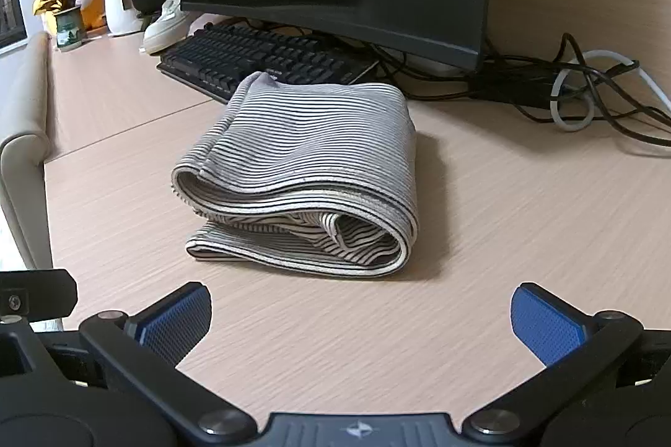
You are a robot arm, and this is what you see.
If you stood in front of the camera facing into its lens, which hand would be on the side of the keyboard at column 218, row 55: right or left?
right
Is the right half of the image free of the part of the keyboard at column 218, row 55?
yes
